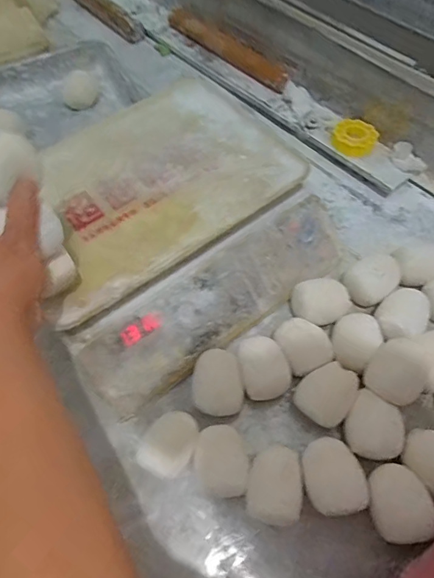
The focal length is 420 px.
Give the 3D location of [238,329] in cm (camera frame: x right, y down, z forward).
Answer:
(2.5, 4.6, 48.2)

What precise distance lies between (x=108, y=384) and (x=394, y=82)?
54.0 cm

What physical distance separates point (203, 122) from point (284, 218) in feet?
0.54

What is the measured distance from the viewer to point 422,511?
37.1 centimetres

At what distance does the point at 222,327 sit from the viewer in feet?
1.54

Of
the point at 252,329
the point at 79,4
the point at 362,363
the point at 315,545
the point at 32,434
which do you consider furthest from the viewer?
the point at 79,4

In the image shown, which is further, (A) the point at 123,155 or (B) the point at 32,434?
(A) the point at 123,155

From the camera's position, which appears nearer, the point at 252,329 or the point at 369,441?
the point at 369,441

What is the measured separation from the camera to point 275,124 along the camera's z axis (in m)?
0.67

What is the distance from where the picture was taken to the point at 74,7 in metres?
0.88

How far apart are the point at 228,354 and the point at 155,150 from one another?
0.26 metres

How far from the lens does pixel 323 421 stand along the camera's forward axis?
0.42 meters

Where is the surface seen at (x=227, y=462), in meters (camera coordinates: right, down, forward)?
(0.009, 0.162, 0.395)

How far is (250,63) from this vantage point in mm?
730

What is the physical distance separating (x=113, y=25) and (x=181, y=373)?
28.10 inches

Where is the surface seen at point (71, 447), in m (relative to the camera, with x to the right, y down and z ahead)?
(-0.089, 0.097, 0.259)

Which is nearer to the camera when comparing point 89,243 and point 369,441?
point 369,441

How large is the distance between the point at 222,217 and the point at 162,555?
1.089 ft

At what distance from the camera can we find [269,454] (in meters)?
0.40

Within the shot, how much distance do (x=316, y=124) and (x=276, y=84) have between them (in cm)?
11.3

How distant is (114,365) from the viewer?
1.393 feet

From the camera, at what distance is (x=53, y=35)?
2.823ft

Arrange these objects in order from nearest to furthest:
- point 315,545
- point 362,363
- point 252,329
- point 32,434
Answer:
1. point 32,434
2. point 315,545
3. point 362,363
4. point 252,329
